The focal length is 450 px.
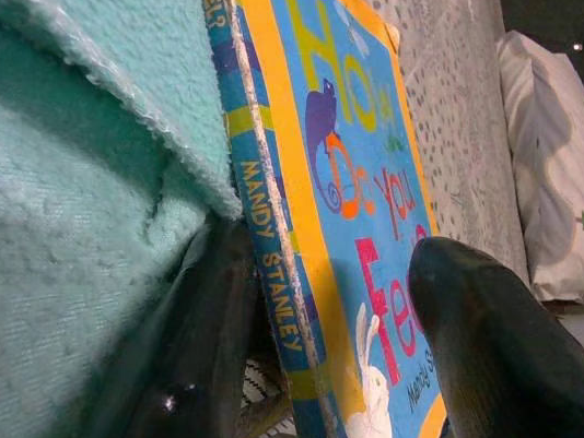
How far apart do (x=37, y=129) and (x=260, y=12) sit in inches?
2.73

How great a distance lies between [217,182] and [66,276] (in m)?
0.034

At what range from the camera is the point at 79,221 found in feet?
0.222

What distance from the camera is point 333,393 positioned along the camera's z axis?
0.321 feet

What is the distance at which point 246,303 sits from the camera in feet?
0.271

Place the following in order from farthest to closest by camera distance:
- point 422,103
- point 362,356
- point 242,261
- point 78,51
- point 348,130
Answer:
point 422,103 → point 348,130 → point 362,356 → point 242,261 → point 78,51

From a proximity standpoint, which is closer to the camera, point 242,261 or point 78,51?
point 78,51

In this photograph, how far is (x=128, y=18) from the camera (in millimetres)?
73

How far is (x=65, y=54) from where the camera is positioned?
0.062 meters

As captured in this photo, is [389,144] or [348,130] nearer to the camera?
[348,130]

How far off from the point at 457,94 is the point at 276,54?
1.369ft

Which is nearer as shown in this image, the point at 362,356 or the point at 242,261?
the point at 242,261

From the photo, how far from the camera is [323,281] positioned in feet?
0.354

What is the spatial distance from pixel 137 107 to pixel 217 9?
4.3 cm

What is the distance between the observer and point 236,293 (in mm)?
78

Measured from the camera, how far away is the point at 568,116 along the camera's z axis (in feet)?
2.917

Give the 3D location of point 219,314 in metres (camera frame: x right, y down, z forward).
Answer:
(-0.011, 0.015, 0.071)

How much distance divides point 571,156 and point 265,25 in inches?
37.99

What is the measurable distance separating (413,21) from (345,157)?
0.854 ft

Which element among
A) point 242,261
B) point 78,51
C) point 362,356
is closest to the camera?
point 78,51

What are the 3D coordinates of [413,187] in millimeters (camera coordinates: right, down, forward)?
(63, -16, 227)

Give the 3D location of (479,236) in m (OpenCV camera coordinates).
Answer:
(0.207, 0.019, 0.482)

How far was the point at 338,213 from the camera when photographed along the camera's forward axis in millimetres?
131
